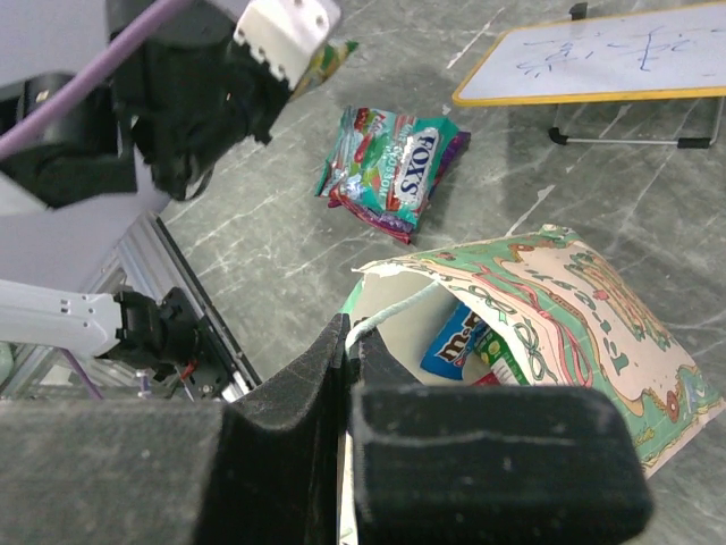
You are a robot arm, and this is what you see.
What's the distance to the surface at <663, 216> from the camera position? In millimeters, please. -> 438
What distance is the surface at <228, 140> from the camera at? In millimeters, please. -> 346
Please tell me whether the surface at <411, 83> or the surface at <517, 111> is farther from the camera. -> surface at <411, 83>
Guess how far the surface at <370, 223> is from the lens. In millimeters, please. -> 567
What's the camera depth reading for the surface at <472, 125>? In millimeters, please. -> 560
Find the depth of the surface at <297, 234>. In millimeters, please. -> 641
How long would a straight line from the surface at <297, 234> to the surface at <228, 140> be? In millimeters, please. -> 299
